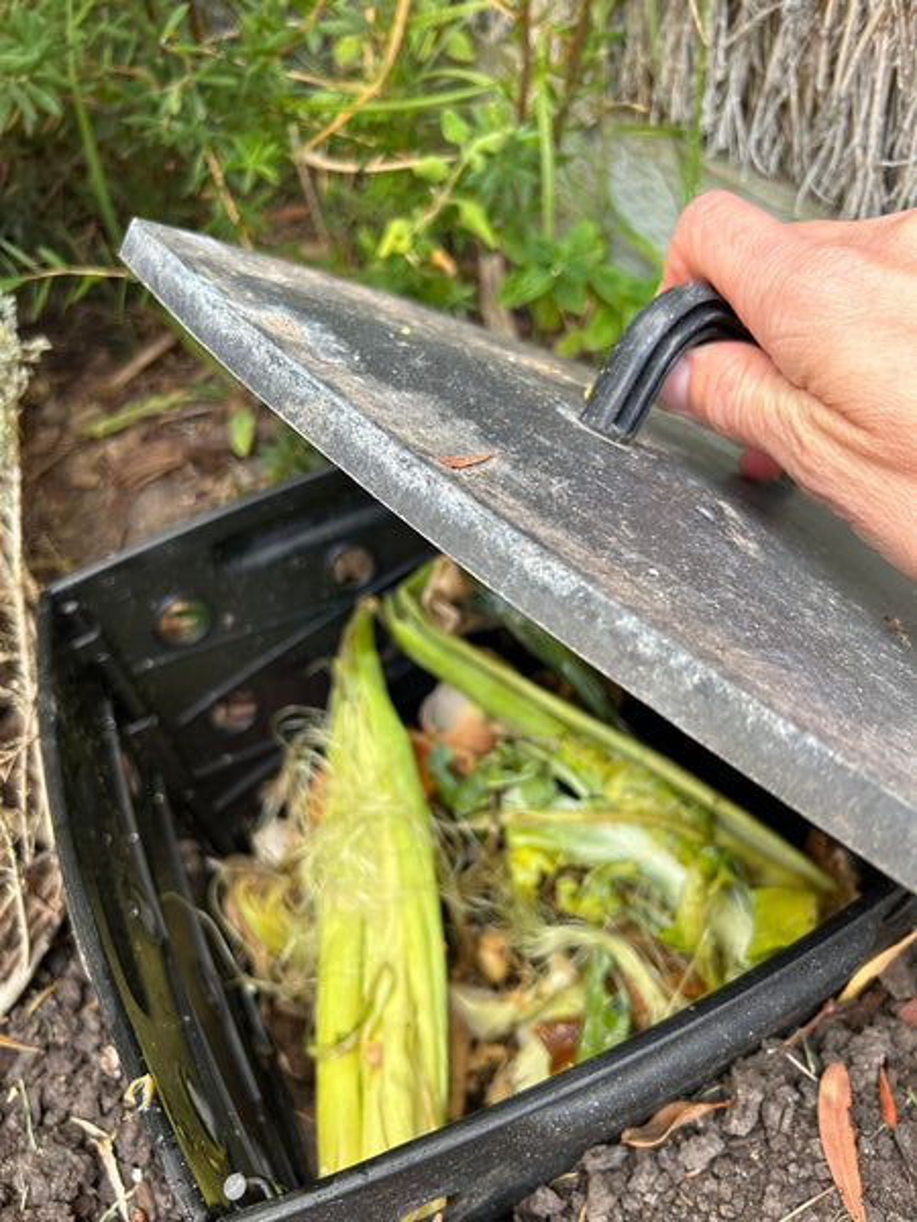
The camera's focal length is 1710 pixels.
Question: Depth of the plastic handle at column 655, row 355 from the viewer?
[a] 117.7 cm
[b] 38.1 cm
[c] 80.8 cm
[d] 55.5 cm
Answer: [d]

